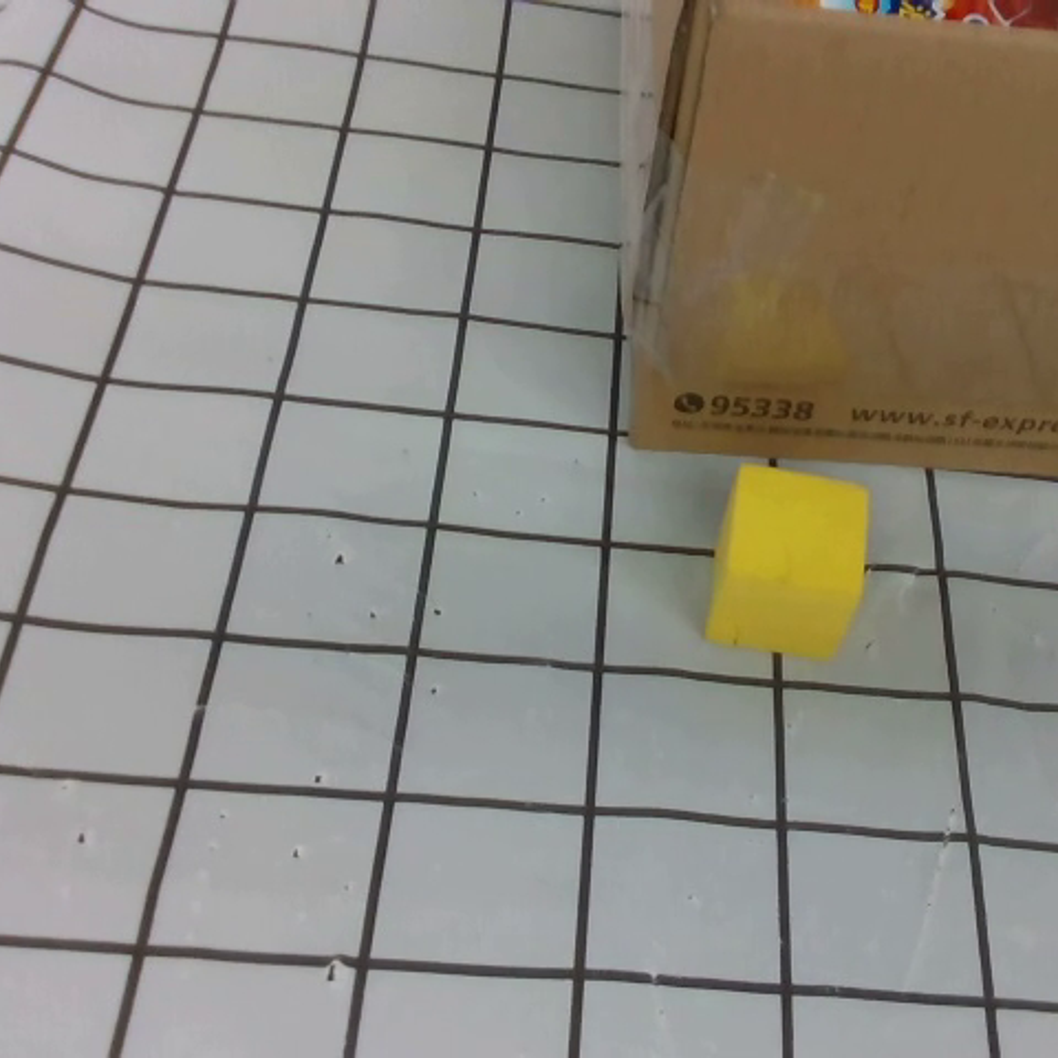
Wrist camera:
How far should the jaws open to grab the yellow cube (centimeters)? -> 3.9
